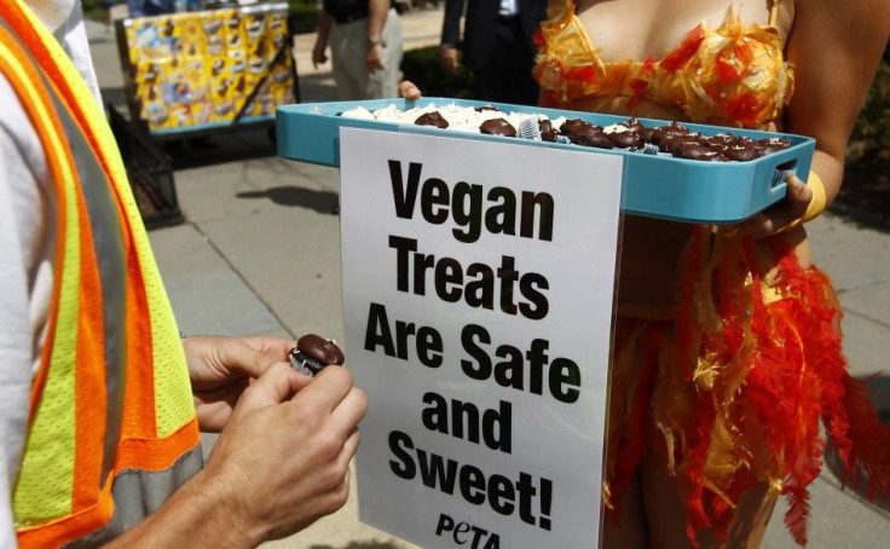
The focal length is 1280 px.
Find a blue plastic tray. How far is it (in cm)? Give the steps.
Position in the image: (639, 169)
Opposite edges: (276, 119), (802, 177)
Size in the image = sqrt((802 - 276)^2 + (177 - 119)^2) = 529 px
True size: about 45.0 cm
Distance = focal length * true size / size in the image = 1280 * 45.0 / 529 = 108.9 cm
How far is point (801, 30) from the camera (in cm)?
124.5
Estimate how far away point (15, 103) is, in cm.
89.7
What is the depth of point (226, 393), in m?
1.163
